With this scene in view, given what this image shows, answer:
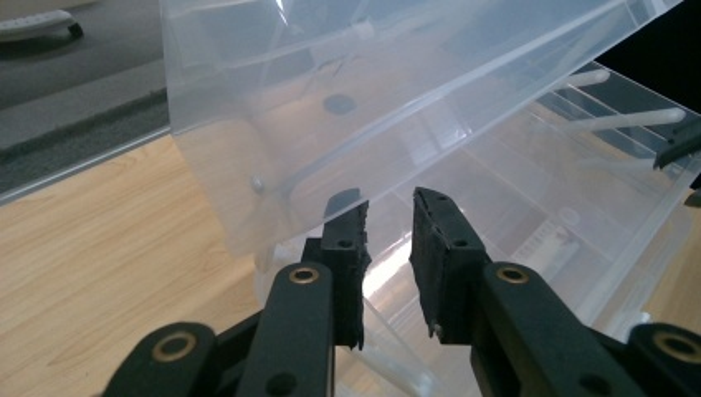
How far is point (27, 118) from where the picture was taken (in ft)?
3.908

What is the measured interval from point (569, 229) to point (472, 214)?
108 mm

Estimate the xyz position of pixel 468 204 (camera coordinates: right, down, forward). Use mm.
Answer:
(133, 7, 397)

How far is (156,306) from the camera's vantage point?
30.1 cm

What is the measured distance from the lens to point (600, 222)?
0.399 metres

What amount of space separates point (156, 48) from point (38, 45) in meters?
0.436

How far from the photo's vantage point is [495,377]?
0.218 feet

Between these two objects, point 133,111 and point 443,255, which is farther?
point 133,111

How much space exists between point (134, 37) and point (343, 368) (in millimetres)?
1790

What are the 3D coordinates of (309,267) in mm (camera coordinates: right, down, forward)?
(-8, 14, 75)

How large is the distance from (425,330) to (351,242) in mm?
258

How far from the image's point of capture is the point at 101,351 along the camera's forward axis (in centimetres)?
27.6

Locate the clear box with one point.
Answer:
[348,106]

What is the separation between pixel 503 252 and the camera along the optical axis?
0.362 meters

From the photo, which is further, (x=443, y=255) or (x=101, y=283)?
(x=101, y=283)

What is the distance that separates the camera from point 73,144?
1170 mm

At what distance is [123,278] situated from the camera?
312mm

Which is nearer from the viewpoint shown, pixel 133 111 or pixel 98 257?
pixel 98 257
